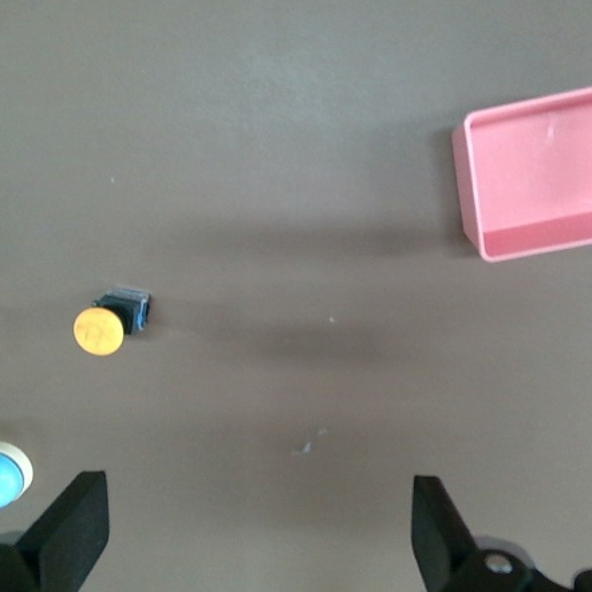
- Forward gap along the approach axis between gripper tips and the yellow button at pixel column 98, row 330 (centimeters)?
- 24.7 centimeters
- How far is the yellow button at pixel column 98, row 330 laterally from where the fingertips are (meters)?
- 0.145 meters to the left
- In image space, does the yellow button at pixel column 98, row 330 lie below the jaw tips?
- no
